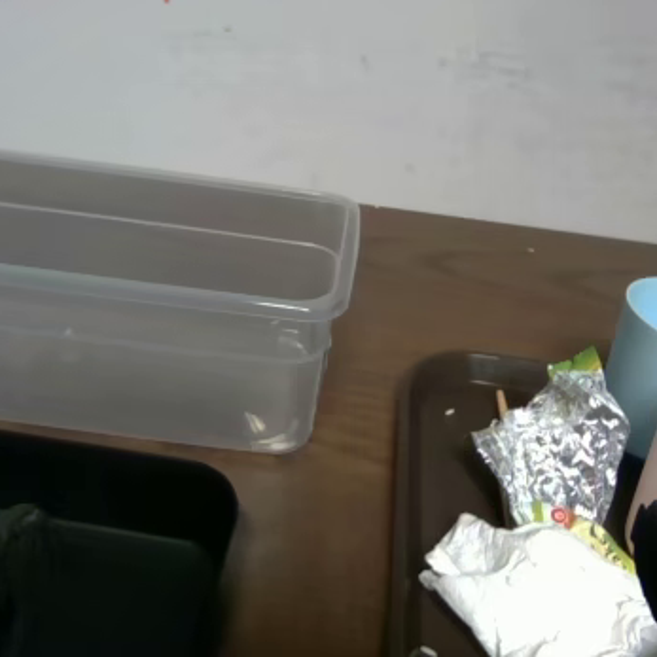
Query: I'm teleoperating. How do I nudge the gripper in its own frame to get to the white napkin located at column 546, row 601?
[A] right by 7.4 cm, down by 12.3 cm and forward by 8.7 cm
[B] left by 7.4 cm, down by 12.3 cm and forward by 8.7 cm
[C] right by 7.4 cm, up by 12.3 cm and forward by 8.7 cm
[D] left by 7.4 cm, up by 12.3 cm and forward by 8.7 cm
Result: [A] right by 7.4 cm, down by 12.3 cm and forward by 8.7 cm
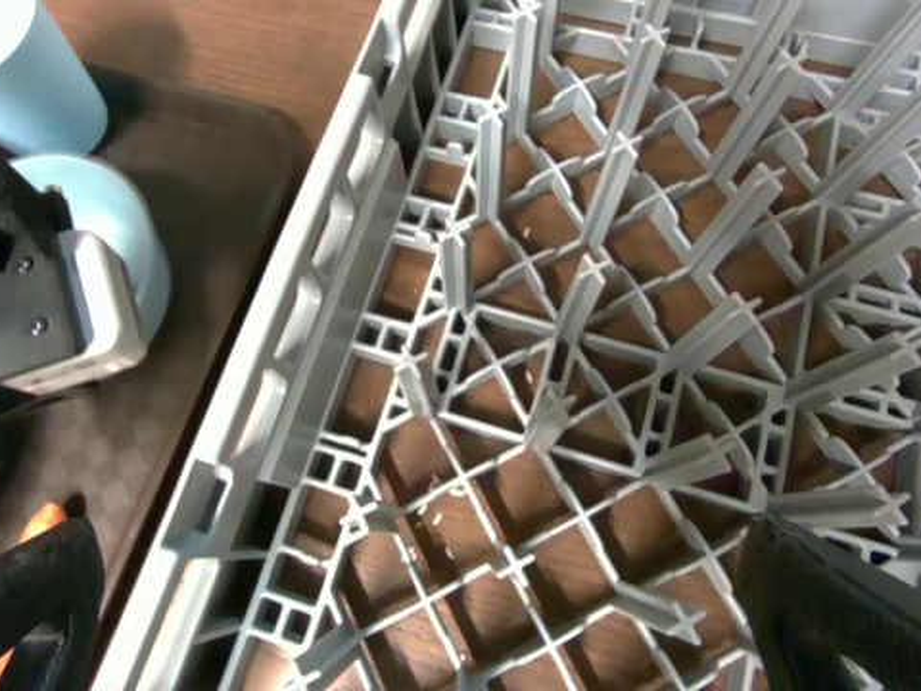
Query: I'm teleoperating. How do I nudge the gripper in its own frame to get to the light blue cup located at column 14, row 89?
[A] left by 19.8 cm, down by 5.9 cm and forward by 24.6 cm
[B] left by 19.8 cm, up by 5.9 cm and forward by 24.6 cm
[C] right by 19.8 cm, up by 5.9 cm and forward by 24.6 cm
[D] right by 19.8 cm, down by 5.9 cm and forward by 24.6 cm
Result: [B] left by 19.8 cm, up by 5.9 cm and forward by 24.6 cm
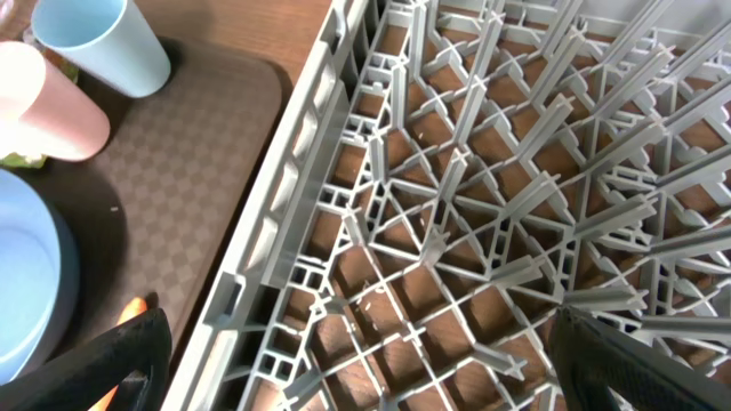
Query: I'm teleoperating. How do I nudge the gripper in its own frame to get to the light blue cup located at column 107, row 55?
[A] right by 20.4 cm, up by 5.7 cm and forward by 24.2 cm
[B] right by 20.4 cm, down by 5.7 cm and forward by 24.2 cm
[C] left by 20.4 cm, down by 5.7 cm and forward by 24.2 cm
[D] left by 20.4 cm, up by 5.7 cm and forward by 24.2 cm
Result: [D] left by 20.4 cm, up by 5.7 cm and forward by 24.2 cm
